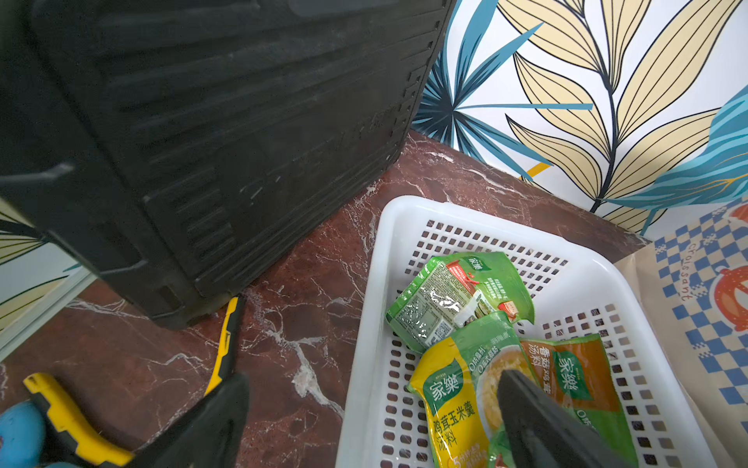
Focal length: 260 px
Should the arm shift up or down, in the image from its camera, to be aimed at the orange packet located at (x=579, y=388)?
Down

left/right distance from the fingertips to the orange packet located at (x=579, y=388)
20 centimeters to the right

Determine if the end effector, advanced 5 centimeters along its pointing direction, would still be short of the black case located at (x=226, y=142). (Y/N)
Y

Distance and direction, both horizontal and vertical, from the gripper's aim to the black case?
8 centimeters to the left, then 6 centimeters up

Where does the yellow packet located at (x=445, y=405) lie vertically with respect to the gripper's line of approach, according to the wrist camera?
14 centimeters down

Still short of the white perforated basket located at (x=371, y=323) after the jaws advance 4 centimeters straight ahead? (Y/N)
Y

Relative to my fingertips, how far to the side is the yellow packet located at (x=445, y=405)?
6 centimeters to the right

Measured only along the gripper's pointing direction, how far away from the fingertips is the yellow packet located at (x=445, y=405)?
About 8 centimeters

